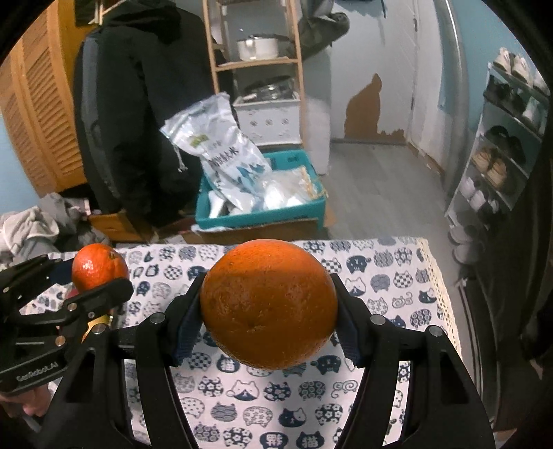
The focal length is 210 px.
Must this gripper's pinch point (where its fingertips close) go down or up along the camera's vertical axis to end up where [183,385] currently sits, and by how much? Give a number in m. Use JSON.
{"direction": "down", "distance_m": 0.225}

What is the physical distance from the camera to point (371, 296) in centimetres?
33.4

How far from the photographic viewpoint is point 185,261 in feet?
1.351

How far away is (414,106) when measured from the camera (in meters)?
1.177

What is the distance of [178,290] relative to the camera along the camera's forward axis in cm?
37.4

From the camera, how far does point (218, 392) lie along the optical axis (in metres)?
0.249

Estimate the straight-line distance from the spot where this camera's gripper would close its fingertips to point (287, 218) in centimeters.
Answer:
42.8

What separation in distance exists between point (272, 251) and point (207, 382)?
12.37 inches

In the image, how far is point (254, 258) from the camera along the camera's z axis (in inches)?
3.36

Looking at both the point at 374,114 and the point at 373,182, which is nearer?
the point at 373,182

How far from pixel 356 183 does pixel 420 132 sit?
0.832m

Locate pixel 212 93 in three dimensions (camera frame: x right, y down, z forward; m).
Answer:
(-0.186, -0.444, 0.614)

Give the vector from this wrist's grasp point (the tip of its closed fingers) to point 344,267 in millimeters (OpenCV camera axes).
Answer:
(139, 43, 235)

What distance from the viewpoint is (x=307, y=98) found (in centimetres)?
88.5

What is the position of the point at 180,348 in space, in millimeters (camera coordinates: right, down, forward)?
(-32, 46, 64)

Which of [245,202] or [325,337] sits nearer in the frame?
[325,337]

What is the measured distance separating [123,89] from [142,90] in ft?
0.198

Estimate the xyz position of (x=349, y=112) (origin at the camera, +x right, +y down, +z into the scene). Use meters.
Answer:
(0.602, -0.817, 1.334)

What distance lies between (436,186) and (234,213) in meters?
1.302

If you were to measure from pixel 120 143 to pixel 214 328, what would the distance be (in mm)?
609

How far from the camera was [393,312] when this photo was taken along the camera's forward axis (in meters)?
0.301

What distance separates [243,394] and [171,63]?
2.662 feet

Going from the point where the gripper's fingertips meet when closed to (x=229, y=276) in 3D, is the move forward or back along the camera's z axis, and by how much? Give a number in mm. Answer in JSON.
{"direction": "back", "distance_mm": 45}

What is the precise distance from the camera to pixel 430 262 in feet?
1.065

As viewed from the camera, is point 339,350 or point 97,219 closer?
point 339,350

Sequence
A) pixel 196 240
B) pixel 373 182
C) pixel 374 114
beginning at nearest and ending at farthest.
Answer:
1. pixel 196 240
2. pixel 373 182
3. pixel 374 114

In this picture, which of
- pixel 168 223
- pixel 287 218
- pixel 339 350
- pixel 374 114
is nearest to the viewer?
pixel 339 350
